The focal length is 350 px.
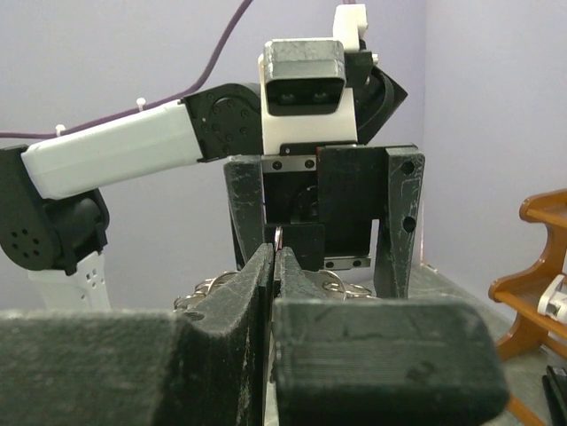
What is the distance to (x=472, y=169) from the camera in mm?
756

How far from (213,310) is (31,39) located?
2.339ft

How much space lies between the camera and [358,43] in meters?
0.181

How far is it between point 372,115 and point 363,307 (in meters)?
0.248

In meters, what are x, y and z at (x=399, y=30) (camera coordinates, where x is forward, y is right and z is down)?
(0.779, 0.246, -0.405)

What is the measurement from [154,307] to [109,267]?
0.135m

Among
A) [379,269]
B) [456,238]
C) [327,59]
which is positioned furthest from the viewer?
[456,238]

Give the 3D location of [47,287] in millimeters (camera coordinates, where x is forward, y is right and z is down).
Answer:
(375, -264, 83)

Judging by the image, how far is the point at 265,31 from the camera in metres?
0.677

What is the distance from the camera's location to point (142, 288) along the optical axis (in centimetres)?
75.9

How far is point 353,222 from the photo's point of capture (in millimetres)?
240

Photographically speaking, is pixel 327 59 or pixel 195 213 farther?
pixel 195 213

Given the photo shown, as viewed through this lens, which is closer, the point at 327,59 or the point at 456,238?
the point at 327,59

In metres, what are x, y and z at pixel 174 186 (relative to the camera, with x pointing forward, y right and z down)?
(0.714, -0.236, -0.049)

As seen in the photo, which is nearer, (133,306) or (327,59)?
(327,59)

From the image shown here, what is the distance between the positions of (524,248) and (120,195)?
0.797 m

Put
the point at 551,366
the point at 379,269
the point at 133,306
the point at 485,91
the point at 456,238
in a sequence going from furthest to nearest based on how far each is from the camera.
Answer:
the point at 456,238 > the point at 133,306 > the point at 485,91 > the point at 551,366 > the point at 379,269

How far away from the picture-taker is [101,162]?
1.050ft

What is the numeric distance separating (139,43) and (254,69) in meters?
0.213

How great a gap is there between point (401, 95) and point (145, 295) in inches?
27.44

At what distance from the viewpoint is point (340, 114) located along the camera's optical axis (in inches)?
8.59

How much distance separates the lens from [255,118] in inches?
10.70

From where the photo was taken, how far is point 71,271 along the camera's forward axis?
37.0cm
